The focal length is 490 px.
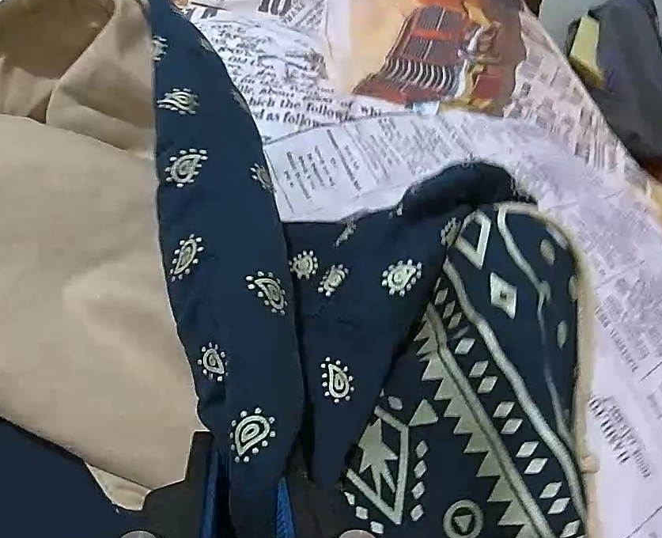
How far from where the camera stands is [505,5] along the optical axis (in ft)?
1.55

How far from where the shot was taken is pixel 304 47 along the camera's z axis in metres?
0.32

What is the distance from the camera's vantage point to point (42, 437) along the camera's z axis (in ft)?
0.39

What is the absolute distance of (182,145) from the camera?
0.12 meters

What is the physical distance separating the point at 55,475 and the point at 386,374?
0.10m

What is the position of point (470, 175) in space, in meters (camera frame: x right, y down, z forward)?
(0.048, -0.032, 0.159)

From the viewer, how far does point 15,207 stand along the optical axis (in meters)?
0.13

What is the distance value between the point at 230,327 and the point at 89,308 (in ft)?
0.15

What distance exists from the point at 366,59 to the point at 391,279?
0.28 metres

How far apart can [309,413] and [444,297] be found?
5.1 centimetres

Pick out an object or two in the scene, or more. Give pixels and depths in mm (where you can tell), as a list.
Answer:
- newspaper-and-car print cover (410, 67): 362 mm
- garment (489, 376): 120 mm
- dark bag (624, 59)

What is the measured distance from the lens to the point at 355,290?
13.2 centimetres

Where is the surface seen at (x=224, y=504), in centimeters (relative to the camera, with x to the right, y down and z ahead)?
(-2.0, 4.7, 8.8)

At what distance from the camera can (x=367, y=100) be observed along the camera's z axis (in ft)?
0.86

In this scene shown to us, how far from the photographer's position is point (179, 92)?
0.424 feet

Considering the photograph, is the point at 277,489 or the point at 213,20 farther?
the point at 213,20

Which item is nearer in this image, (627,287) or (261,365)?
(261,365)

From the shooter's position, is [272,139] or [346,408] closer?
[346,408]
